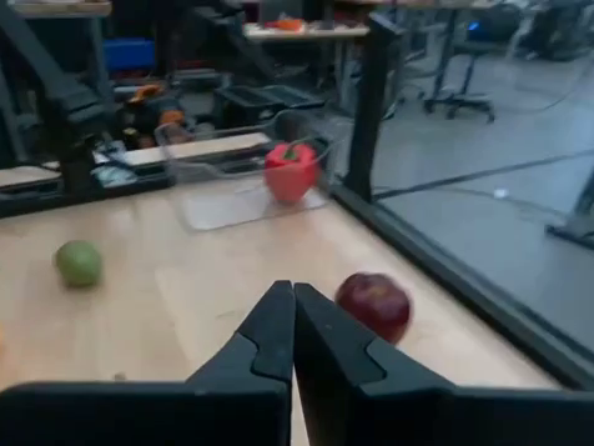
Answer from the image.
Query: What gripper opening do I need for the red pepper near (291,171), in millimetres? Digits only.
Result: 77
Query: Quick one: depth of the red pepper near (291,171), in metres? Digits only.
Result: 0.585
